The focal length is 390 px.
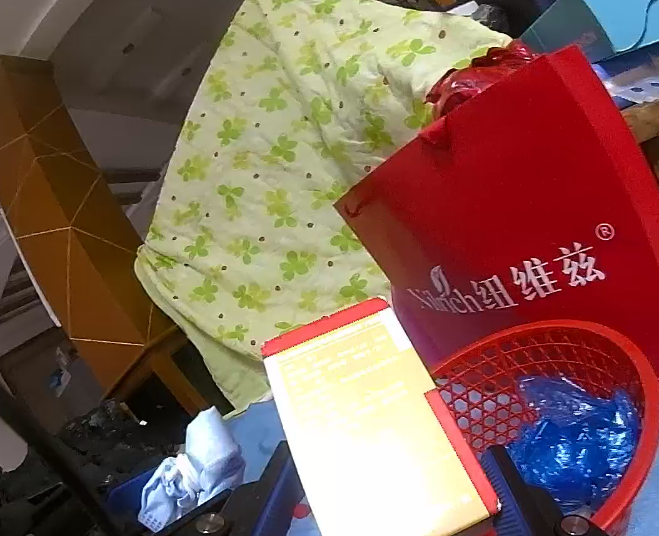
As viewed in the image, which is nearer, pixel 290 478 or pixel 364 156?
pixel 290 478

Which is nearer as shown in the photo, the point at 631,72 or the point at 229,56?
the point at 631,72

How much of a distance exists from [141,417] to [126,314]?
0.434 meters

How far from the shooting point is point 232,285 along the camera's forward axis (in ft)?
4.395

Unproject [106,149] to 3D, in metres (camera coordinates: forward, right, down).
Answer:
(3.016, -2.071, -1.186)

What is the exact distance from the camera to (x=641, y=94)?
337 mm

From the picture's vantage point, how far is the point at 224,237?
4.444ft

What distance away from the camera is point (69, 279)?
131.0 cm

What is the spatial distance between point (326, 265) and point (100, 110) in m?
2.648

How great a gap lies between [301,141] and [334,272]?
0.452 m

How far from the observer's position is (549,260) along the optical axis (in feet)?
0.891

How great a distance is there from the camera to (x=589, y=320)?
26.9 centimetres

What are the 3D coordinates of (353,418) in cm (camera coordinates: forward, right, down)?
(10.1, 0.6, 4.2)

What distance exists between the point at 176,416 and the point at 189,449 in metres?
1.351

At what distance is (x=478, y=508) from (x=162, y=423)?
154.6 cm

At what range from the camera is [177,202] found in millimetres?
1409

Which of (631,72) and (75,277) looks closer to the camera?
(631,72)

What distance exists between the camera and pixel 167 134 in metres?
3.648

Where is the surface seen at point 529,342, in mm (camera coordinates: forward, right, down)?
(301, 175, 61)

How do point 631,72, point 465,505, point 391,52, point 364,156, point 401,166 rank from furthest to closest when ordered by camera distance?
1. point 364,156
2. point 391,52
3. point 631,72
4. point 401,166
5. point 465,505

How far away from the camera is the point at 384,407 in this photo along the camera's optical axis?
0.333 feet

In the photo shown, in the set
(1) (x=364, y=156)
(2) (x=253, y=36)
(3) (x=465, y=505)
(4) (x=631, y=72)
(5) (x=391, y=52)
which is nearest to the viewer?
(3) (x=465, y=505)

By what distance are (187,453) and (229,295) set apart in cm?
120.8
